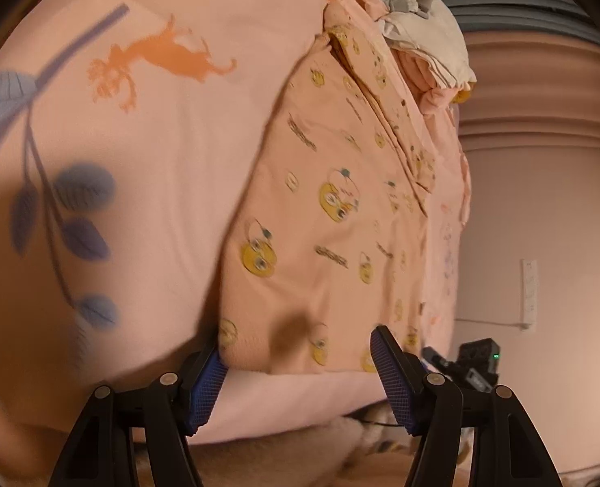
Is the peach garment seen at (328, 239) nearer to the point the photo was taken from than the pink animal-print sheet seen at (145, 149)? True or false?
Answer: False
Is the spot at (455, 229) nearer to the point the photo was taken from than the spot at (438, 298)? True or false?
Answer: False
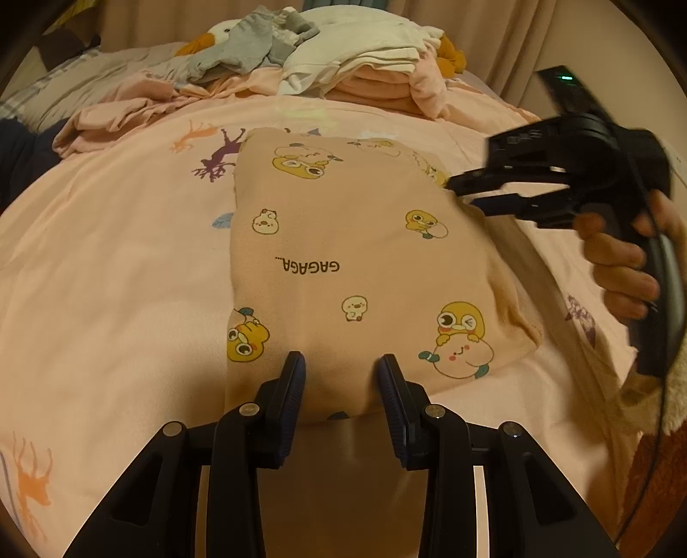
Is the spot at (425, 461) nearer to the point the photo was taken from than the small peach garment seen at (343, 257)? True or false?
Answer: True
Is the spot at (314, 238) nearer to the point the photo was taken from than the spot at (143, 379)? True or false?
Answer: False
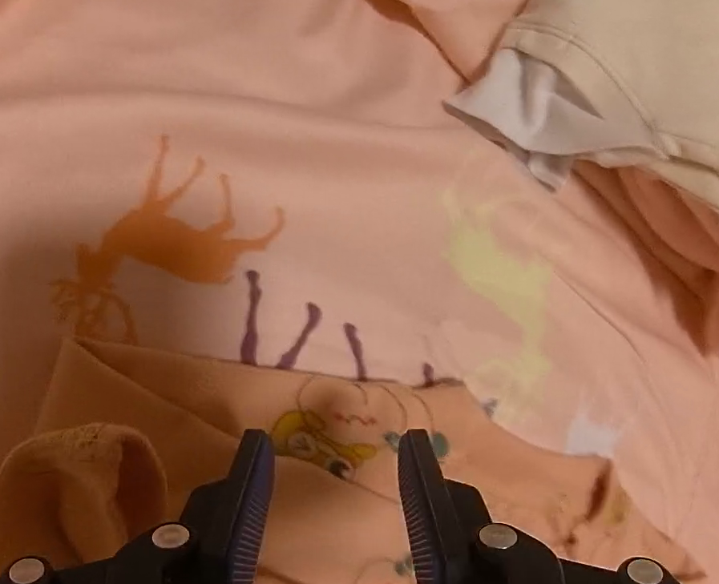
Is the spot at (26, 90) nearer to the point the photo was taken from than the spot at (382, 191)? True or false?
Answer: True
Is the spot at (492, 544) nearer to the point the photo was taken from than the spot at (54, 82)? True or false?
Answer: True
